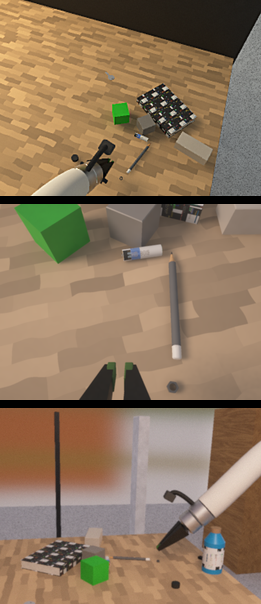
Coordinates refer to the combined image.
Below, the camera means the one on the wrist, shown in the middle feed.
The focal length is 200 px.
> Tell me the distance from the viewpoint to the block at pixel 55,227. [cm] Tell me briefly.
Measured from the camera, the block at pixel 55,227 is 21.9 cm away.
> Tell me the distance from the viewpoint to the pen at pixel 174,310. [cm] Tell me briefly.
Measured from the camera, the pen at pixel 174,310 is 21.5 cm away.
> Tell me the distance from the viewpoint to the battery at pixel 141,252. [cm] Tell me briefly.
Measured from the camera, the battery at pixel 141,252 is 24.7 cm away.
